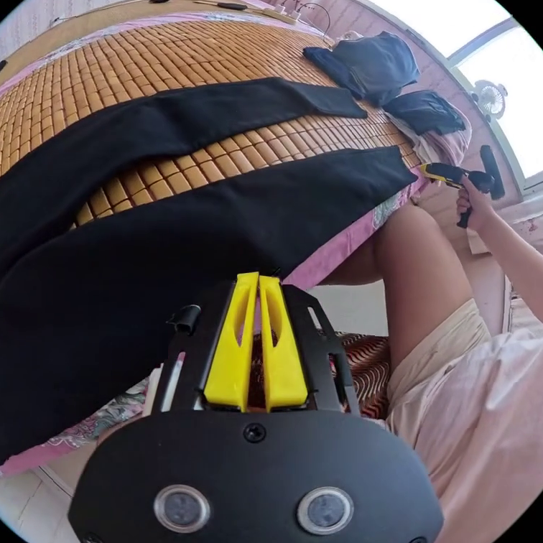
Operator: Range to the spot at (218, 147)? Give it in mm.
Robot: The depth is 251 mm.
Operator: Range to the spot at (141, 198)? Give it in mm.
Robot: The depth is 201 mm.
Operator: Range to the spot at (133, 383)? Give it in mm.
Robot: The depth is 168 mm.
